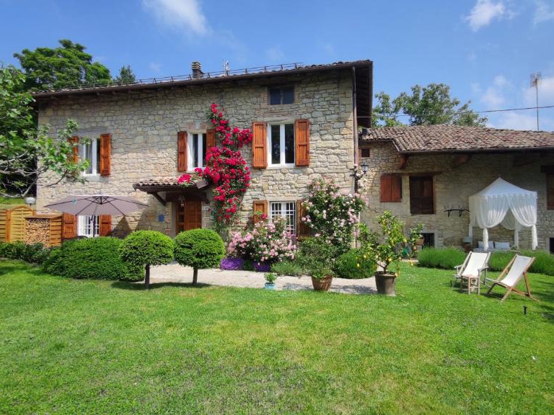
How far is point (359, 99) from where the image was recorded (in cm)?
1208

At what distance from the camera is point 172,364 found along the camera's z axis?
132 inches

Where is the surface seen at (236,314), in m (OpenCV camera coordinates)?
(-0.63, 1.72, 5.07)

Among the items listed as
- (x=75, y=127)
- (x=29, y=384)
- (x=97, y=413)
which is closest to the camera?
(x=97, y=413)

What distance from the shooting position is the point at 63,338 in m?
4.15

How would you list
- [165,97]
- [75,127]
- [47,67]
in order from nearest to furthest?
[75,127] → [165,97] → [47,67]

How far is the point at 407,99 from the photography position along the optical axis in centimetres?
2379

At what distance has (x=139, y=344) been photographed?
12.8ft

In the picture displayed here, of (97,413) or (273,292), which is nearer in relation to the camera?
(97,413)

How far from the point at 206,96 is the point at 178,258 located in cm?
697

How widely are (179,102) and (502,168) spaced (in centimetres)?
1330

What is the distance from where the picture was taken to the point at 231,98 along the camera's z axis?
11.4 m

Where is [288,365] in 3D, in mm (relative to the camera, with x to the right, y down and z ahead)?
(138, 1685, 3316)

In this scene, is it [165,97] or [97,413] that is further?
[165,97]

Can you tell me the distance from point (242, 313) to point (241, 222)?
6080 millimetres

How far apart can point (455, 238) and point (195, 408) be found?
1300cm

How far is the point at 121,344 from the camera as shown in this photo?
3903 mm

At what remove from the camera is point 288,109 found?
1086cm

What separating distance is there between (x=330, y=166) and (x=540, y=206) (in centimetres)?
930

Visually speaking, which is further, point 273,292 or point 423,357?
point 273,292

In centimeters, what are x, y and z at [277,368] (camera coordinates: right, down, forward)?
(2, 168, 327)

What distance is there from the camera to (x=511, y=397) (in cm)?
267

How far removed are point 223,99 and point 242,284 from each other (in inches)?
275
